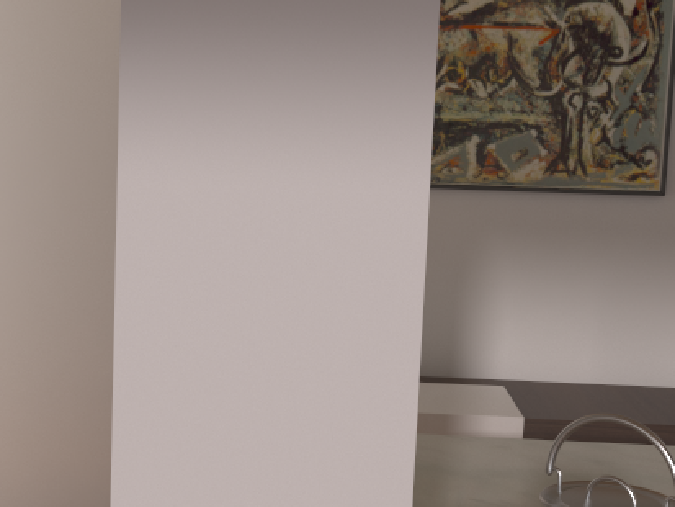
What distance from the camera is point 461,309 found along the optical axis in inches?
193

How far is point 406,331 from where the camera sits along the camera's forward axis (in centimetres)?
190

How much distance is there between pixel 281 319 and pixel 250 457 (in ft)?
0.62

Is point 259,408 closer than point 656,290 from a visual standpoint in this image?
Yes

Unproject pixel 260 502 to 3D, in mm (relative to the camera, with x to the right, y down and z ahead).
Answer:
(-102, 331, 1926)

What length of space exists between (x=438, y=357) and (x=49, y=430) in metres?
1.34

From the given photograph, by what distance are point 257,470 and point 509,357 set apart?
308 centimetres

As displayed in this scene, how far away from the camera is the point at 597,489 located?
2089 millimetres

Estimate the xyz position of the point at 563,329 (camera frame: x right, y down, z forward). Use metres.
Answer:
(0.74, 0.25, 4.92)

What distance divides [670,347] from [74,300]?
1.98 m

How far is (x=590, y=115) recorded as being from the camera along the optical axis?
4.80 meters

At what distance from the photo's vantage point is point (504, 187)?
4821mm

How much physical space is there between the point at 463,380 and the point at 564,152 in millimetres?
807

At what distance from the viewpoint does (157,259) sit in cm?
187

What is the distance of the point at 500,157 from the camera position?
4814 millimetres

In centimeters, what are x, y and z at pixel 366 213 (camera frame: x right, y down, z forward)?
(4, -5, 188)

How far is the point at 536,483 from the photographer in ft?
10.6

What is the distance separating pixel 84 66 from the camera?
4735 millimetres

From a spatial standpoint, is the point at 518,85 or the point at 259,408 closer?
the point at 259,408

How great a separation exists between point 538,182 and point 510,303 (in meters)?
0.41

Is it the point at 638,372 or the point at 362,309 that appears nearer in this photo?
the point at 362,309
